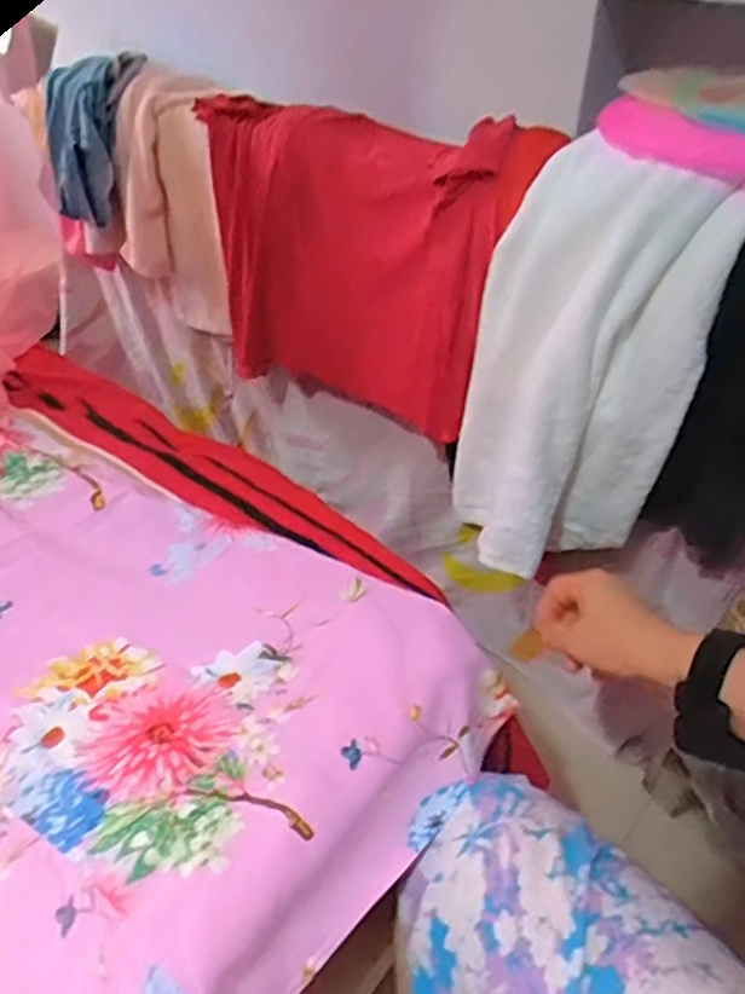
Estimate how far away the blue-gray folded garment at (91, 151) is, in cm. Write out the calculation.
Opposite edges: (106, 55), (70, 219)
Actual span ≈ 22.9 cm
Apparent span = √((106 - 70)² + (219 - 55)²) = 168 px
Focal length ≈ 780 px
Distance from the camera = focal length × actual span / apparent span = 780 × 22.9 / 168 = 106.3 cm
